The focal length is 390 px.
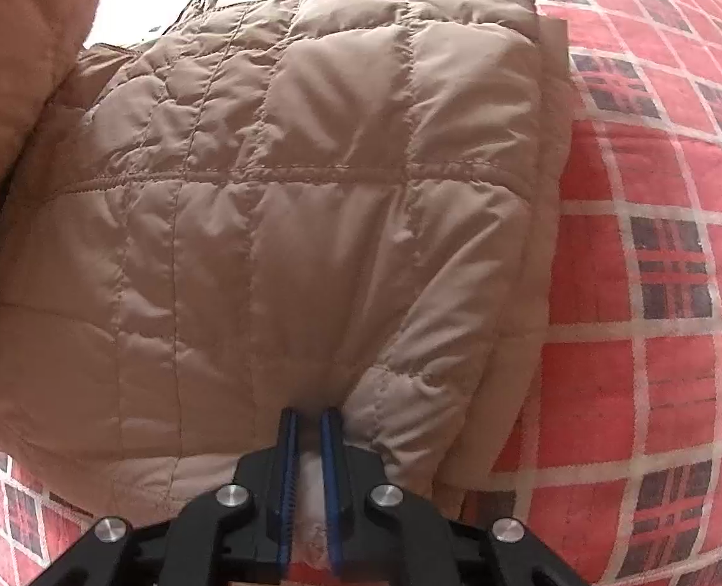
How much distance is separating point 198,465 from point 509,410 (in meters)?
0.107

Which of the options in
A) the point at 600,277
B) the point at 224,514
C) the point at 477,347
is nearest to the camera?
the point at 224,514

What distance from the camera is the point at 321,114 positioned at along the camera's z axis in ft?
0.391

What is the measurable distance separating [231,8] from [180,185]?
98mm

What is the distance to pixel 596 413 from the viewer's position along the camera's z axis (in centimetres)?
12.7

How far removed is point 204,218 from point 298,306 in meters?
0.044

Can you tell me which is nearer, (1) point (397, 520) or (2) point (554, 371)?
(1) point (397, 520)

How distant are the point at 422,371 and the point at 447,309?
0.018m

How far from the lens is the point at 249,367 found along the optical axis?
12.1cm

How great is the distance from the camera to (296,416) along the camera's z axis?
11.5 cm

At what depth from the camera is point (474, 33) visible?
0.112 m

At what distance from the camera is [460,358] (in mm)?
102

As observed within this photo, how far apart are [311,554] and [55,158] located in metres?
0.197

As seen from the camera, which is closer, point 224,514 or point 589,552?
point 224,514

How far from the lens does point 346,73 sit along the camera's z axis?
0.119 m

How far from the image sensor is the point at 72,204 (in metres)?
0.131

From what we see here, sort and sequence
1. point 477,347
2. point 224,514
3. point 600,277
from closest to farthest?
1. point 224,514
2. point 477,347
3. point 600,277

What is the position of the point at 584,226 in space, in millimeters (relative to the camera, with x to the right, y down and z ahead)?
(96, -30, 147)

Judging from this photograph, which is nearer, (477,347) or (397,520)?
(397,520)

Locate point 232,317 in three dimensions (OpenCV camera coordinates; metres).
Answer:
(-0.041, 0.007, 0.122)

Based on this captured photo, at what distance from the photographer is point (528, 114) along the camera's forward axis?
0.353 ft

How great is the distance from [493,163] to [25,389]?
20.9 centimetres

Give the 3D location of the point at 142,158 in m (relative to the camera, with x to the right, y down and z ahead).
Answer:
(-0.082, -0.054, 0.128)
